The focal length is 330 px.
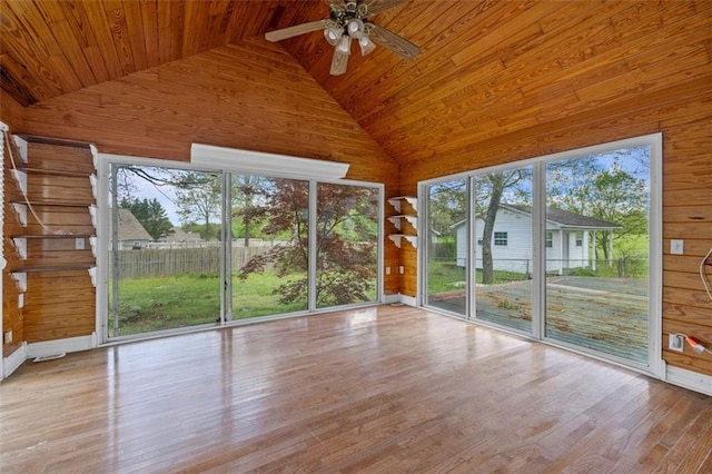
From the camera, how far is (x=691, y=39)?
235 cm

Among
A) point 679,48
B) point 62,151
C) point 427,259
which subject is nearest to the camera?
point 679,48

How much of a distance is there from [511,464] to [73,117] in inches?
190

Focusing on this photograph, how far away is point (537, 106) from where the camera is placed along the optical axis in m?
3.43

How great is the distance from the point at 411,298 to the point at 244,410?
3708 mm

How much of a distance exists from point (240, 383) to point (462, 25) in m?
3.73

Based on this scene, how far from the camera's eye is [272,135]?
4.51 meters

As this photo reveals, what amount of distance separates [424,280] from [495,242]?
147cm

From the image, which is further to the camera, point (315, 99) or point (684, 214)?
point (315, 99)

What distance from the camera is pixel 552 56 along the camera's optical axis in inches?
113

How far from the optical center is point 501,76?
3279mm

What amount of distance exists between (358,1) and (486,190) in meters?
3.04

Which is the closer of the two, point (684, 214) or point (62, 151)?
point (684, 214)

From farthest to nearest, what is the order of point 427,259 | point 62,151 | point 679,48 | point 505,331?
point 427,259
point 505,331
point 62,151
point 679,48

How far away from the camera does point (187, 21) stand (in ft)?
10.5

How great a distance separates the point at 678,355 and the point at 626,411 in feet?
2.99

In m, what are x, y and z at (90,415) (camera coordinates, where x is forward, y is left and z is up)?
(2.25, 1.83, -1.23)

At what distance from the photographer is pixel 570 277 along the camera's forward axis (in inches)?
141

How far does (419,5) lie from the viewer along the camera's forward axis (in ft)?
9.93

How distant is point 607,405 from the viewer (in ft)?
7.85

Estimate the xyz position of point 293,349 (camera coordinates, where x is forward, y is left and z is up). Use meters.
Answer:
(3.49, 0.67, -1.21)

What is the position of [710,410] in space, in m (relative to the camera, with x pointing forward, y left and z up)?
(2.34, -2.54, -1.24)

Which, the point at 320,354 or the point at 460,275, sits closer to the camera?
the point at 320,354
